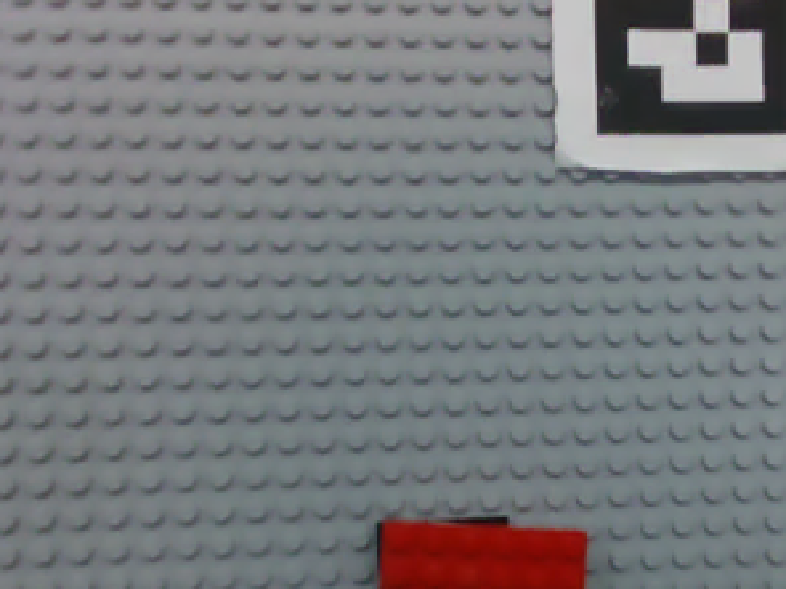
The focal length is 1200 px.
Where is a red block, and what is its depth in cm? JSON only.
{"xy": [444, 558], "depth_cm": 27.7}
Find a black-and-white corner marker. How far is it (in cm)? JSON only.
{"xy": [691, 35], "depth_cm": 29.5}
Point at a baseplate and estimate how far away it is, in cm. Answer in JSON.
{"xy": [155, 290], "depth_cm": 28.1}
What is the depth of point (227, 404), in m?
0.282
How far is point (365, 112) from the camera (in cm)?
28.7
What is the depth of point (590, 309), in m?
0.295
